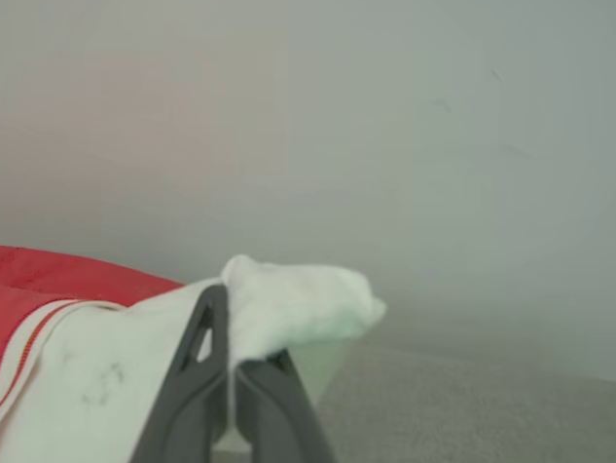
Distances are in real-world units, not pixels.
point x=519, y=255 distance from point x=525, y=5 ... 20.5 centimeters.
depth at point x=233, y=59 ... 33.8 centimeters.
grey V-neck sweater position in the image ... Not in view.
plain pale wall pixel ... x=480, y=121
